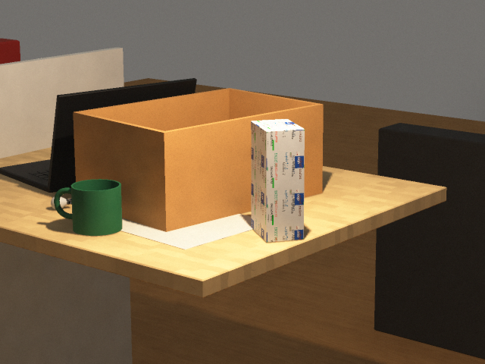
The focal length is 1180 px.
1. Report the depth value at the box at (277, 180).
190 centimeters
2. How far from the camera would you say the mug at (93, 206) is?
195 centimeters
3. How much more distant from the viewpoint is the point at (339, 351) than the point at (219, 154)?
137 centimeters
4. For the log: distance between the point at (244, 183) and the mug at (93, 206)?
29 centimeters
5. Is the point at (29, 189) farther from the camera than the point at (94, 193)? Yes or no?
Yes
